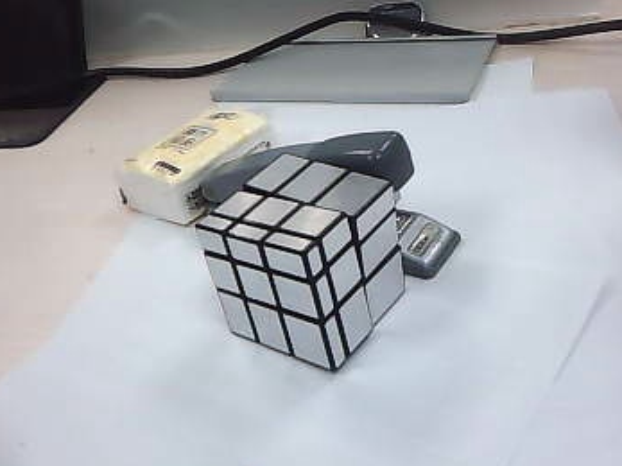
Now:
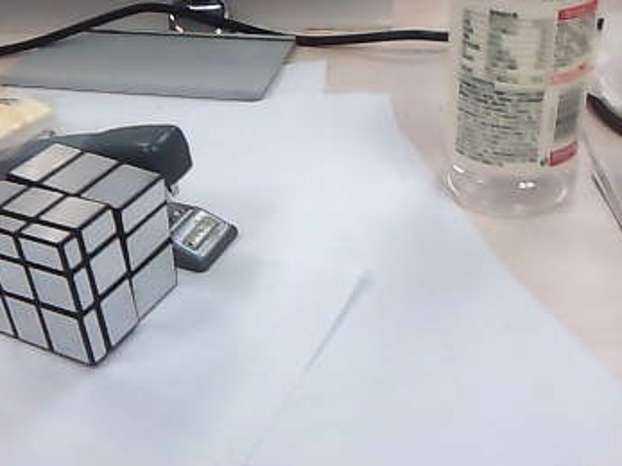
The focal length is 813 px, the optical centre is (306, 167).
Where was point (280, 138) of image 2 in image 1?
[493, 140]
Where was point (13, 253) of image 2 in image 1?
[257, 261]
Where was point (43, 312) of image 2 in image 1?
[285, 318]
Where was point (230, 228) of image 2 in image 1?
[452, 234]
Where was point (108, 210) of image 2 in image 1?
[344, 218]
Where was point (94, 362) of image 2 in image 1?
[334, 368]
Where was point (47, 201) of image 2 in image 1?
[285, 210]
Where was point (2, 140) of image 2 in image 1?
[226, 153]
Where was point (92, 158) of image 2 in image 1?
[320, 167]
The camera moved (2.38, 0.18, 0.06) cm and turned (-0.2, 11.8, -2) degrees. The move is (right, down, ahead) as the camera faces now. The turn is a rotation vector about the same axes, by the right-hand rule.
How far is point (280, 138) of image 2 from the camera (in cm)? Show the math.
In image 1: (493, 140)
Lens distortion: small
Corrected for the turn = (493, 140) rotated by (0.2, -11.8, 2) degrees = (323, 141)
Shift in x = 323 − 280 = 43 px
Pixels from centre = 323 − 306 = 17 px
Depth = (focal length × move right − pixels from centre × move ahead) ÷ shift = (813 × 2.38 − 17 × 0.06) ÷ 43 = (1934.94 − 1.02) ÷ 43 = 1933.92 ÷ 43 = 45.0 cm
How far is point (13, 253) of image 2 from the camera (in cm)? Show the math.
In image 1: (257, 261)
Lens distortion: small
Corrected for the turn = (257, 261) rotated by (0.2, -11.8, 2) degrees = (81, 257)
Shift in x = 81 − 13 = 68 px
Pixels from centre = 81 − 306 = -225 px
Depth = (focal length × move right − pixels from centre × move ahead) ÷ shift = (813 × 2.38 − (-225) × 0.06) ÷ 68 = (1934.94 − (-13.5)) ÷ 68 = 1948.44 ÷ 68 = 28.7 cm
